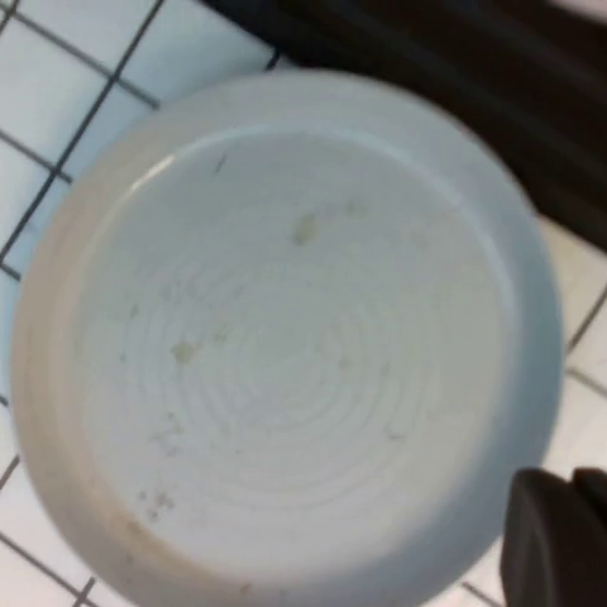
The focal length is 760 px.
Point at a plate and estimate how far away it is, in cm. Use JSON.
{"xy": [286, 340], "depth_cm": 30.1}
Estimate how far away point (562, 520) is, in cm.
9.5
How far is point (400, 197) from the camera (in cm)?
29.9
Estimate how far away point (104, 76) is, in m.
0.317
